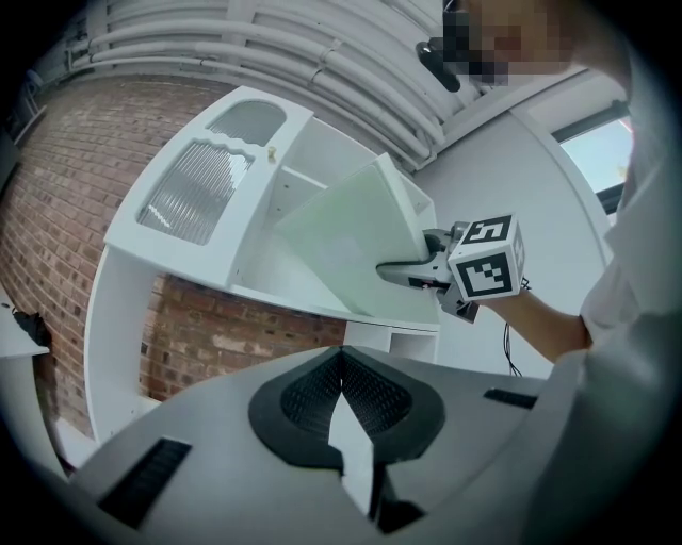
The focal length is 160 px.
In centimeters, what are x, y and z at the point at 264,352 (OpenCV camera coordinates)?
(-28.0, 30.7, 52.7)

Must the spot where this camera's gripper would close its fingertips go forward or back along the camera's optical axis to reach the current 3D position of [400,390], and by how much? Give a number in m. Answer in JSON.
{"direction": "back", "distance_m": 0.056}

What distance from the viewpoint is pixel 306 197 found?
453 mm

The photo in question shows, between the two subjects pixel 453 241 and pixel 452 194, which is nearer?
pixel 453 241

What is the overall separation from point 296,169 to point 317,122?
0.748 ft

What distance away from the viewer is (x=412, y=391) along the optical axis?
50 millimetres

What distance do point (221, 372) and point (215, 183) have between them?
592 mm

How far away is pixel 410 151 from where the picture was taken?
1.062 meters

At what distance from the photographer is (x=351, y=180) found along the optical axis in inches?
6.99

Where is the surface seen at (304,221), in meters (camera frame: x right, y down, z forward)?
(-0.061, -0.083, 0.263)

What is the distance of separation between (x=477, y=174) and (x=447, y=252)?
1225 millimetres

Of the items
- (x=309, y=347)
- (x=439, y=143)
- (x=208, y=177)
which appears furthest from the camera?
(x=439, y=143)

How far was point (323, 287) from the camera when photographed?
24.33 inches

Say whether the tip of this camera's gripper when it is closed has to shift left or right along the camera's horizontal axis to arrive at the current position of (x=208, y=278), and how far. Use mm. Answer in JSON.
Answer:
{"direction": "left", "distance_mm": 236}

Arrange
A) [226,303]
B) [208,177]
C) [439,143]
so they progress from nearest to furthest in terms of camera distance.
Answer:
1. [208,177]
2. [226,303]
3. [439,143]

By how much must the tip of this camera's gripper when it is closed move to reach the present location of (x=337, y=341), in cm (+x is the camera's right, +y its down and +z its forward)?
(-2.2, 26.1, 56.7)

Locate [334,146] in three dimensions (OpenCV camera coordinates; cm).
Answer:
(-2.6, -50.5, 55.8)

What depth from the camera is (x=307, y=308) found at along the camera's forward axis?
1.084ft

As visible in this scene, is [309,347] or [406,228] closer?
[406,228]

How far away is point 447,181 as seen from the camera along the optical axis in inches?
41.04

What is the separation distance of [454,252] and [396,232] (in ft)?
0.252

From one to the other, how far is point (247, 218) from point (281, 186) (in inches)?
7.73

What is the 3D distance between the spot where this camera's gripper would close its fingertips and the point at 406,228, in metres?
0.154

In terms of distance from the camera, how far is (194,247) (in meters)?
0.227

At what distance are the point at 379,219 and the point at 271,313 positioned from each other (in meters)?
0.532

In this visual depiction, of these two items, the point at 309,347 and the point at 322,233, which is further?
the point at 309,347

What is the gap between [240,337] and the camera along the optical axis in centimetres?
49.5
